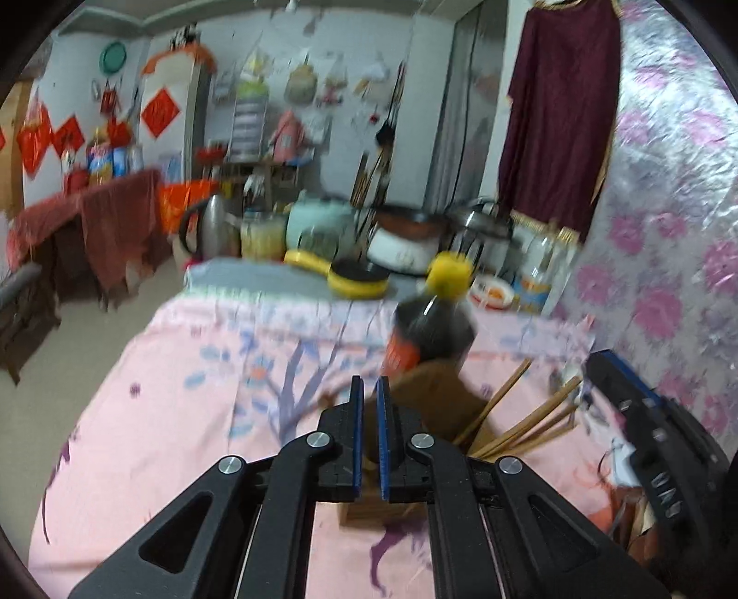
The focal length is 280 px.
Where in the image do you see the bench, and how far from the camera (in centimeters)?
[258,277], 69.8 centimeters

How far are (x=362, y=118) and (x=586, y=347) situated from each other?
7.156ft

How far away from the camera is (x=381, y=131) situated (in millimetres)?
1906

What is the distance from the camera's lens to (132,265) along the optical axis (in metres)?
1.33

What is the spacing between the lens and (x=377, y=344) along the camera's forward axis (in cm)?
52.5

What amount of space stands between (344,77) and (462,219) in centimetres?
182.2

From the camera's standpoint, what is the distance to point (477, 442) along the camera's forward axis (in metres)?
0.24

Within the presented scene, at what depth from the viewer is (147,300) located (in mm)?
1367

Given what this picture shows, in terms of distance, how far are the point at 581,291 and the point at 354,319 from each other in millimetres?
592

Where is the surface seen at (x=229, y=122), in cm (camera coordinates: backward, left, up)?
(-172.4, 115.9, 157.5)

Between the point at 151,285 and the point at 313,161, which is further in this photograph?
the point at 313,161

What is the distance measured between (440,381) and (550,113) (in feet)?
3.25

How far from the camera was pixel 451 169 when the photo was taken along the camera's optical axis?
77.43 inches

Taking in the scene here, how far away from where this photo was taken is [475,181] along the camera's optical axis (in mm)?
2016

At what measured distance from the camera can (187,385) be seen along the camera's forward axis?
36.7 centimetres

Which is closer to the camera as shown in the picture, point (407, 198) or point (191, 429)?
point (191, 429)

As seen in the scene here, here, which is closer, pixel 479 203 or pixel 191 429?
pixel 191 429

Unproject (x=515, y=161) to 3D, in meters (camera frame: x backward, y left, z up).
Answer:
(-0.823, -0.528, 0.555)
